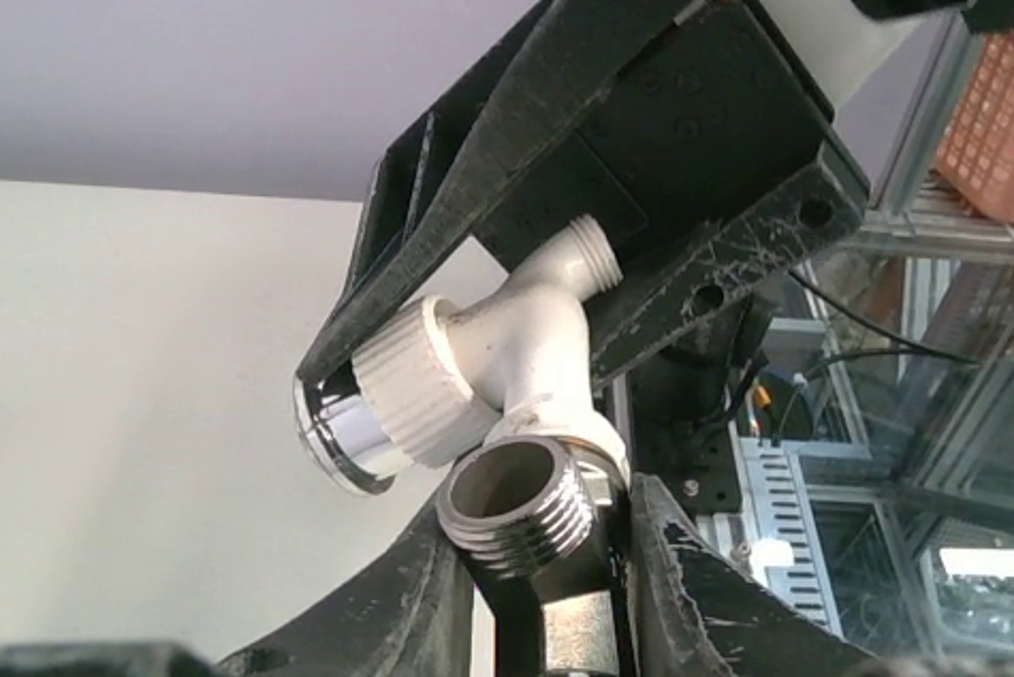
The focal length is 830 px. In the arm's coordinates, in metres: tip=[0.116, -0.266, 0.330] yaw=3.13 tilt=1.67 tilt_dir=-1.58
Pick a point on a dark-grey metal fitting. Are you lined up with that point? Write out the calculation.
Dark-grey metal fitting: at (530, 507)
Spot straight below the gripper: (551, 500)
Gap right in the picture ≈ -0.004 m
Gap up in the picture ≈ -0.020 m
Picture right, in the arm's axes = (cos(yaw), sin(yaw)) = (cos(3.13), sin(3.13)) = (-1.000, 0.012)
Picture up, in the arm's axes = (-sin(yaw), cos(yaw)) = (-0.012, -1.000)
Move = gap right × picture right + gap up × picture up = -0.004 × (-1.000, 0.012) + (-0.020) × (-0.012, -1.000) = (0.004, 0.020) m
Target = tip + move = (0.116, -0.266) + (0.004, 0.020) = (0.120, -0.246) m
Distance to move = √(0.004² + 0.020²) = 0.02040 m
Lined up (within 0.02 m)? 0.02040 ≥ 0.02, so no
